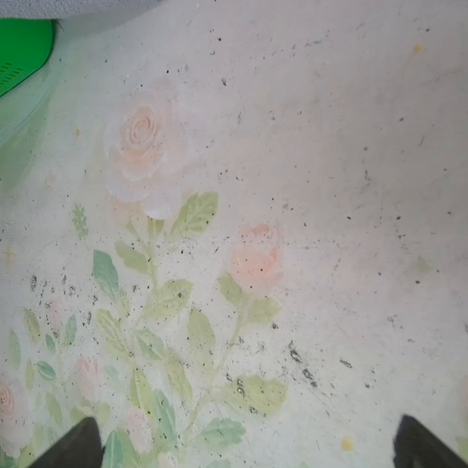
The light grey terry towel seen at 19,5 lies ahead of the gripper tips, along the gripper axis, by 228 millimeters.
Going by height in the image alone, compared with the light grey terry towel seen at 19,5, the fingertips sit lower.
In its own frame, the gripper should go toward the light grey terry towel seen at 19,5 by 172 millimeters left and 148 millimeters up.
